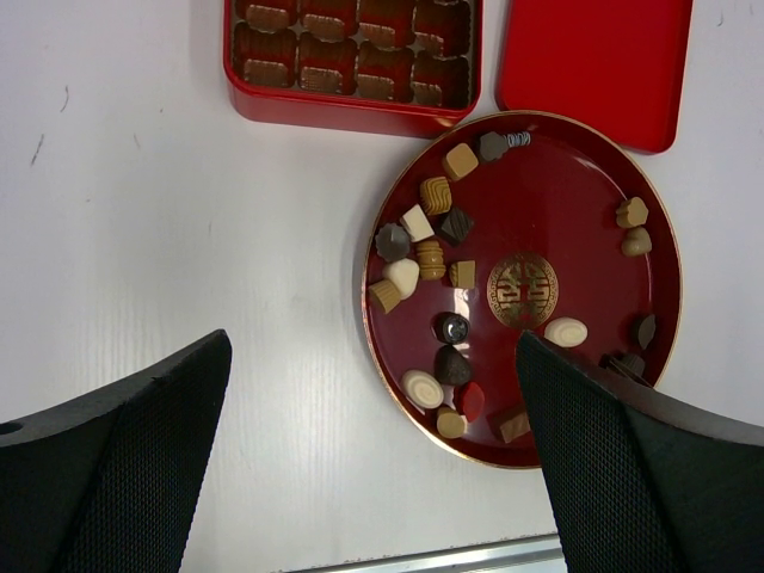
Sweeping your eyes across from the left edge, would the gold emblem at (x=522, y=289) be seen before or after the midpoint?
after
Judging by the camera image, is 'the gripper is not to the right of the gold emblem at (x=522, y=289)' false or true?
true
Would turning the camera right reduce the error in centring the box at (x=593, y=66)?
yes
